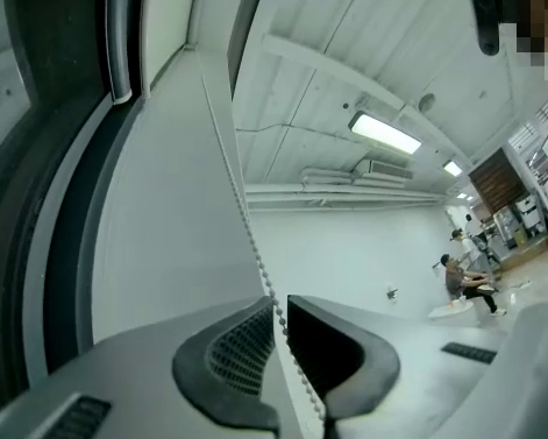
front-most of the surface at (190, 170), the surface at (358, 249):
The surface at (190, 170)
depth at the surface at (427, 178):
2.99 metres
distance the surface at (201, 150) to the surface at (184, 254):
0.21 metres
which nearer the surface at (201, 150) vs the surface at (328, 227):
The surface at (201, 150)
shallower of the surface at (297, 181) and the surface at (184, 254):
The surface at (184, 254)
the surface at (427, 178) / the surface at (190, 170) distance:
4.48 metres
